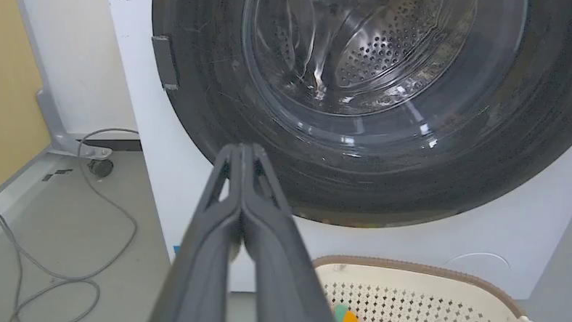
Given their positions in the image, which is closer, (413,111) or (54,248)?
(413,111)

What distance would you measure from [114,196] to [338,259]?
0.68 meters

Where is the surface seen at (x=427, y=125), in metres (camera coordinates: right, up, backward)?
(0.183, 0.047, -0.479)

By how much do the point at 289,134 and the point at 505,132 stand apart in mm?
251

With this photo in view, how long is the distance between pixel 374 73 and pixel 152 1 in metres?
0.29

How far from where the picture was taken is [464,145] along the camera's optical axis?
445 mm

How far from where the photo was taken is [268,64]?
0.45 metres

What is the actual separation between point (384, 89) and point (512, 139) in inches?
6.17

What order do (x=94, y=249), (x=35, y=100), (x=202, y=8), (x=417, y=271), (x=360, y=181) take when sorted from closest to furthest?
(x=202, y=8) → (x=360, y=181) → (x=417, y=271) → (x=94, y=249) → (x=35, y=100)

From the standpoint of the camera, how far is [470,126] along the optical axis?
17.32 inches

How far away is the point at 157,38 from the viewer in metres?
0.37

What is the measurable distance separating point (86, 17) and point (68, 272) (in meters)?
0.66

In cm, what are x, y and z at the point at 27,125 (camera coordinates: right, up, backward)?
(-74.2, 9.9, -94.3)

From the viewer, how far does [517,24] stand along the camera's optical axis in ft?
1.30

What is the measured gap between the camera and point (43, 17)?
2.935ft

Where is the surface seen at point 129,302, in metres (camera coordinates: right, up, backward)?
(-0.303, -0.275, -0.680)

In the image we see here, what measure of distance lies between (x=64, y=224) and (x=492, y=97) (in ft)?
3.08

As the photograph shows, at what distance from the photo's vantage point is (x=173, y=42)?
0.38 m

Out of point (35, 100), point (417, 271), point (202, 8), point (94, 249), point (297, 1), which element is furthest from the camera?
point (35, 100)

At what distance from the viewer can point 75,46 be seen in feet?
3.10

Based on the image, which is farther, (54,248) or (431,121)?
(54,248)

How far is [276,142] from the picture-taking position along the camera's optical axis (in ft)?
1.52

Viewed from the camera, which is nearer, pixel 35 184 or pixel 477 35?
pixel 477 35
